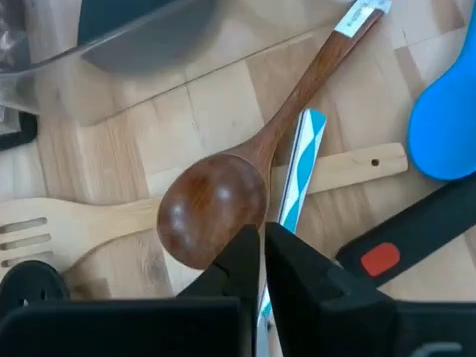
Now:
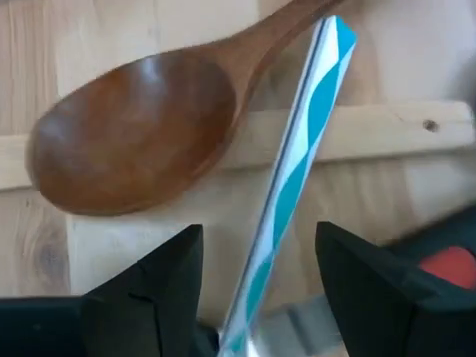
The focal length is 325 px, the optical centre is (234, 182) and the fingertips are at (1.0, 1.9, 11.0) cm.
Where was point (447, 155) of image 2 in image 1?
[392, 177]
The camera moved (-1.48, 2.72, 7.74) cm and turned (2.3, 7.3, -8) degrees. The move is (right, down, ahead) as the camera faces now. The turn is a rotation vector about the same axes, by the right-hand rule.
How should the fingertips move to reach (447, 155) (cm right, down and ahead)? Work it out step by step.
Same point in image 1: (392, 177)
Lens distortion: small
With the camera's turn undone = (392, 177) rotated by (-2.3, -7.3, 8) degrees = (342, 208)
Shift in x = 342 - 447 = -105 px
Pixels from centre = 342 - 234 = 108 px
Depth = (focal length · move right - pixels from centre · move ahead) / shift = (325 · (-1.48) - 108 · 7.74) / (-105) = (-481 - 835.92) / (-105) = -1316.92 / (-105) = 12.5 cm
Right of the camera = (x - centre x) · depth / focal length = (447 - 234) · 12.5 / 325 = 8.2 cm
Down from the camera = (y - centre y) · depth / focal length = (155 - 182) · 12.5 / 325 = -1.0 cm
Offset = (right, down, depth) - fingertips = (8.2, -1.0, 12.5) - (1.0, 1.9, 11.0) = (7.2, -2.9, 1.5) cm
Between the fingers? no
